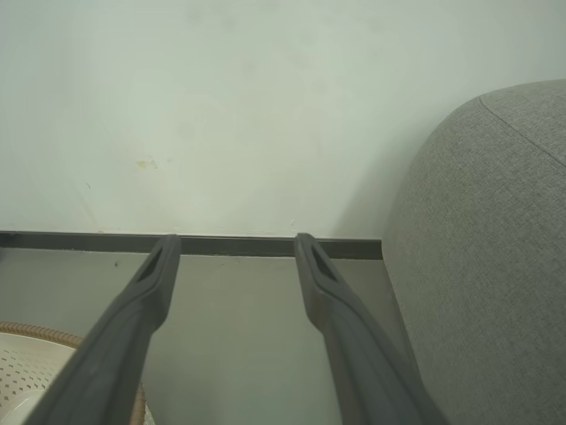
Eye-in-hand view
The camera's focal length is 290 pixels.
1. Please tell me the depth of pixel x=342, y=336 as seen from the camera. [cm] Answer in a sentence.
Pixel x=342, y=336 lies at roughly 7.1 cm from the camera.
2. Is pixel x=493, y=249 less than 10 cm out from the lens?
no
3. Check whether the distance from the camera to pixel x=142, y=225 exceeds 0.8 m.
no
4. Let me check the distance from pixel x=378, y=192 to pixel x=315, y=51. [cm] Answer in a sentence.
The 3D distance between pixel x=378, y=192 and pixel x=315, y=51 comes to 22.3 cm.
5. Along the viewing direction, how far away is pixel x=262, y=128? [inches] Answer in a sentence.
In camera coordinates, pixel x=262, y=128 has a depth of 16.2 in.
